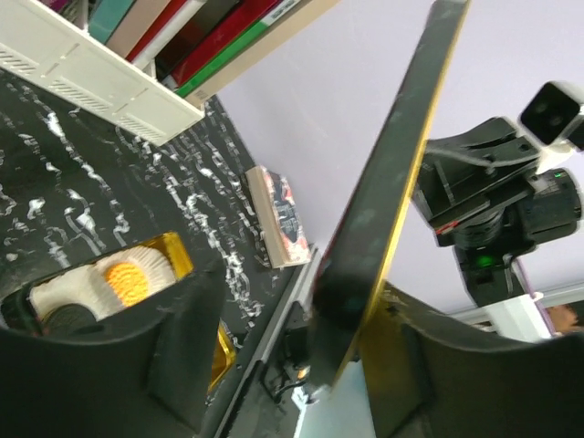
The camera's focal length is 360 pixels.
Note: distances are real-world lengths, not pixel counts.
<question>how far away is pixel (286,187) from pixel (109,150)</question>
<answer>41.1cm</answer>
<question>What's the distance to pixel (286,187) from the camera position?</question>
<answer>78.2cm</answer>
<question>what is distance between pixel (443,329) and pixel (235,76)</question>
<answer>42.2cm</answer>
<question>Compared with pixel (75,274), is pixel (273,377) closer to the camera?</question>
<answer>No</answer>
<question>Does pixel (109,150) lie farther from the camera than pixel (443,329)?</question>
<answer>Yes</answer>
